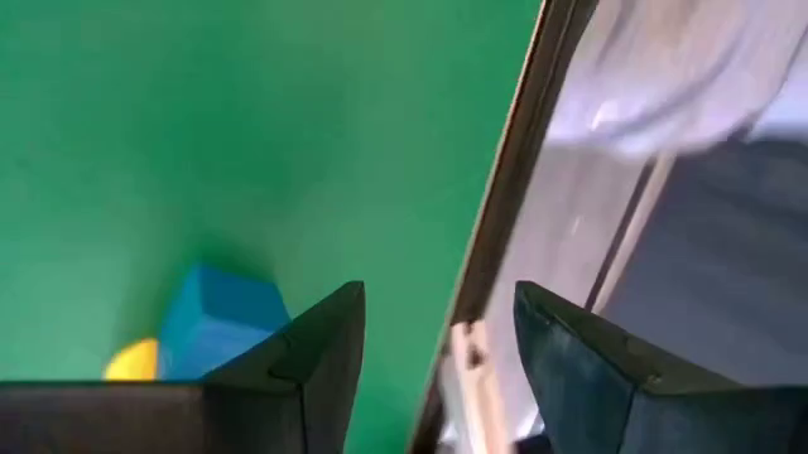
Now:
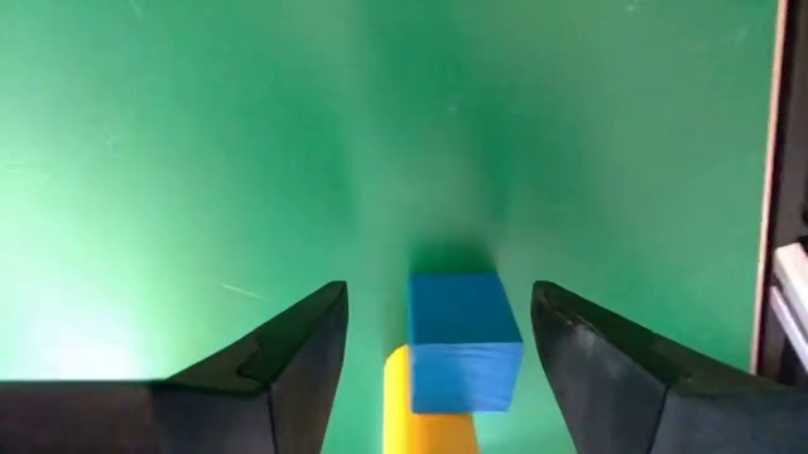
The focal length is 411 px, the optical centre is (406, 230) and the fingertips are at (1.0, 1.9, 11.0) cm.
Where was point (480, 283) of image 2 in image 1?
[257, 285]
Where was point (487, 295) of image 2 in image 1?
[265, 297]
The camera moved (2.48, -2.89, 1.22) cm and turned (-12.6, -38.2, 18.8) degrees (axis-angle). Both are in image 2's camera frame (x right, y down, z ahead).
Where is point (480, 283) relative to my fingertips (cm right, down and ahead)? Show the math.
Match in image 1: (257, 285)
Lens distortion: small
With the camera's turn undone = (257, 285) rotated by (12.6, 38.2, -18.8) degrees = (548, 191)
Disparity in y = 191 − 283 = -92 px
Pixels from centre = 191 − 230 = -39 px
Depth = (focal length × move down − pixels from centre × move ahead) ÷ disparity = (411 × (-2.89) − (-39) × 1.22) ÷ (-92) = (-1187.79 − (-47.58)) ÷ (-92) = -1140.21 ÷ (-92) = 12.4 cm
Right of the camera = (x − centre x) × depth ÷ focal length = (480 − 406) × 12.4 ÷ 411 = 2.2 cm
Down from the camera = (y − centre y) × depth ÷ focal length = (283 − 230) × 12.4 ÷ 411 = 1.6 cm
From the fingertips = (right, down, depth) − fingertips = (2.2, 1.6, 12.4) − (1.0, 1.9, 11.0) = (1.2, -0.3, 1.4) cm
If I closed now, would that point be between the fingertips? maybe
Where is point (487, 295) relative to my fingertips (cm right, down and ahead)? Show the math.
Match in image 1: (265, 297)
Lens distortion: small
With the camera's turn undone = (265, 297) rotated by (12.6, 38.2, -18.8) degrees = (560, 200)
Disparity in y = 200 − 295 = -95 px
Pixels from centre = 200 − 230 = -30 px
Depth = (focal length × move down − pixels from centre × move ahead) ÷ disparity = (411 × (-2.89) − (-30) × 1.22) ÷ (-95) = (-1187.79 − (-36.6)) ÷ (-95) = -1151.19 ÷ (-95) = 12.1 cm
Right of the camera = (x − centre x) × depth ÷ focal length = (487 − 406) × 12.1 ÷ 411 = 2.4 cm
Down from the camera = (y − centre y) × depth ÷ focal length = (295 − 230) × 12.1 ÷ 411 = 1.9 cm
From the fingertips = (right, down, depth) − fingertips = (2.4, 1.9, 12.1) − (1.0, 1.9, 11.0) = (1.4, 0.0, 1.1) cm
If I closed now, would that point be between the fingertips? maybe
